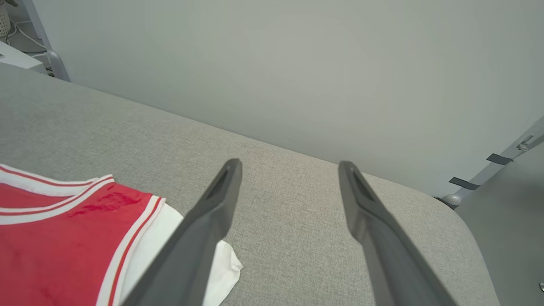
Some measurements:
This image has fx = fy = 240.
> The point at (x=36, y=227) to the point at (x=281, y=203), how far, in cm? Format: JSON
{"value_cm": 26.8}
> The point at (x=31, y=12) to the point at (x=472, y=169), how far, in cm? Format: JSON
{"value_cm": 117.2}
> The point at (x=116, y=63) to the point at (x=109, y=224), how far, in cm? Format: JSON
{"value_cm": 55.3}
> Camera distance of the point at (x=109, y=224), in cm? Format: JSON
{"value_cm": 26.5}
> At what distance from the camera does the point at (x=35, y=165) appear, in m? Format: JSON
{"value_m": 0.298}
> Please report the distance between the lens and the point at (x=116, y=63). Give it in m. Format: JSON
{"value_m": 0.648}
